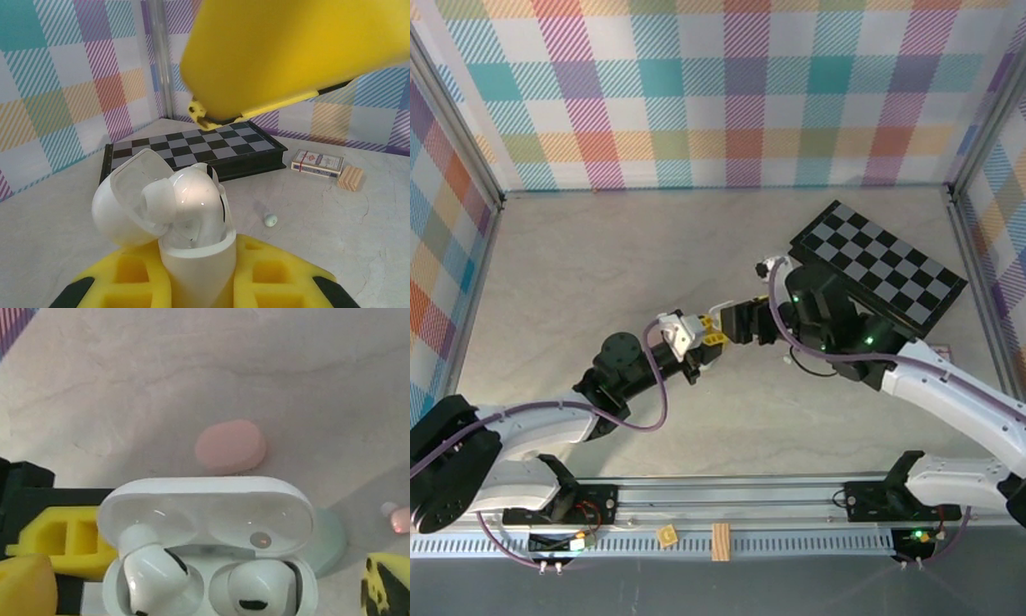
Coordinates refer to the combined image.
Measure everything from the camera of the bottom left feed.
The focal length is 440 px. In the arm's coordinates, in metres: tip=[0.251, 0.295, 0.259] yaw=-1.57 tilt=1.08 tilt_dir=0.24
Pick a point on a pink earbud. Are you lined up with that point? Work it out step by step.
Pink earbud: pixel (407, 519)
Where the gripper would land, going straight down: (249, 597)
Gap right in the image ≈ 0.043 m
Gap up in the image ≈ 0.077 m
Image right, in the arm's axes = (cos(yaw), sin(yaw)) = (cos(-1.57), sin(-1.57)) = (0.001, -1.000)
Image up, in the arm's axes = (-sin(yaw), cos(yaw)) = (1.000, 0.001)
Move = gap right · image right + gap up · image up = 0.043 · (0.001, -1.000) + 0.077 · (1.000, 0.001) = (0.077, -0.043) m
Target = tip + move = (0.251, 0.295) + (0.077, -0.043) = (0.328, 0.252) m
Distance to move = √(0.077² + (-0.043)²) = 0.088 m
Lined up (within 0.02 m)? 0.088 ≥ 0.02, so no
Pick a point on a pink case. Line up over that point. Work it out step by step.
Pink case: pixel (230, 446)
Where the gripper would land, going straight down: (249, 597)
Gap right in the image ≈ -0.075 m
Gap up in the image ≈ 0.153 m
Image right, in the arm's axes = (cos(yaw), sin(yaw)) = (cos(-1.57), sin(-1.57)) = (0.001, -1.000)
Image up, in the arm's axes = (-sin(yaw), cos(yaw)) = (1.000, 0.001)
Move = gap right · image right + gap up · image up = -0.075 · (0.001, -1.000) + 0.153 · (1.000, 0.001) = (0.153, 0.075) m
Target = tip + move = (0.251, 0.295) + (0.153, 0.075) = (0.404, 0.370) m
Distance to move = √(0.153² + 0.075²) = 0.170 m
Lined up before moving (within 0.02 m)? 0.170 ≥ 0.02, so no
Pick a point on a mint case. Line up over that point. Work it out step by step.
Mint case: pixel (328, 538)
Where the gripper would land, going straight down: (249, 597)
Gap right in the image ≈ -0.008 m (measured in the arm's xy plane; from this camera angle, the point appears right of the landing spot)
Gap up in the image ≈ 0.068 m
Image right, in the arm's axes = (cos(yaw), sin(yaw)) = (cos(-1.57), sin(-1.57)) = (0.001, -1.000)
Image up, in the arm's axes = (-sin(yaw), cos(yaw)) = (1.000, 0.001)
Move = gap right · image right + gap up · image up = -0.008 · (0.001, -1.000) + 0.068 · (1.000, 0.001) = (0.068, 0.008) m
Target = tip + move = (0.251, 0.295) + (0.068, 0.008) = (0.319, 0.303) m
Distance to move = √(0.068² + 0.008²) = 0.068 m
Lined up before moving (within 0.02 m)? 0.068 ≥ 0.02, so no
